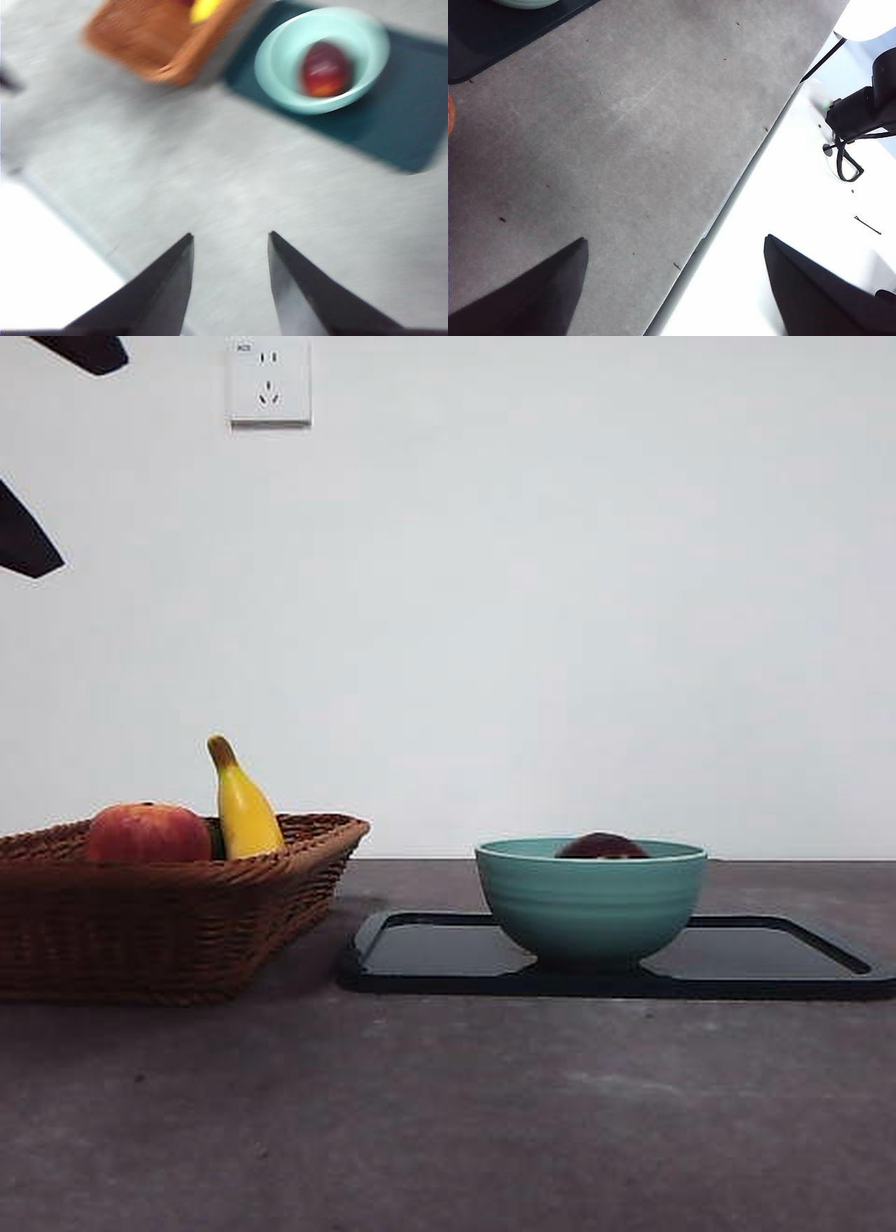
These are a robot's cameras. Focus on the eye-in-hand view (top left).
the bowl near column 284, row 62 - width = 16.0 centimetres.
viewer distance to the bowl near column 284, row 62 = 37.1 centimetres.
